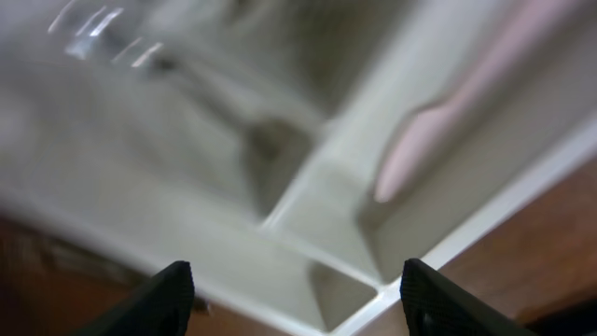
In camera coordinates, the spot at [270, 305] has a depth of 25.3 centimeters.
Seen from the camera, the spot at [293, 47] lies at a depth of 18.5 centimeters.
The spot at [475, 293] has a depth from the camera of 27.6 centimeters.
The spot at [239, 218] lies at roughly 26.4 centimeters from the camera.
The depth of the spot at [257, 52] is 19.0 centimeters.
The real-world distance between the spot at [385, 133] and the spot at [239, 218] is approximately 14.2 centimeters.
